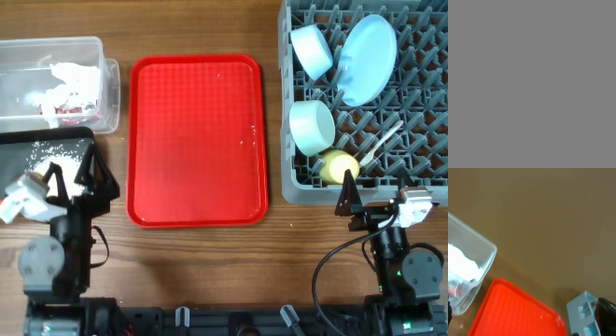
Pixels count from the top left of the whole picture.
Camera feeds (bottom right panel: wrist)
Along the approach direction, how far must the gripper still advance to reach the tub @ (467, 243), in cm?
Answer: 33.6 centimeters
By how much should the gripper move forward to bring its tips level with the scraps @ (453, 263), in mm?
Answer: 281 millimeters
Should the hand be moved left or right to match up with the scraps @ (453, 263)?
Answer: Left
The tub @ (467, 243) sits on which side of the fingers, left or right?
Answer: Left
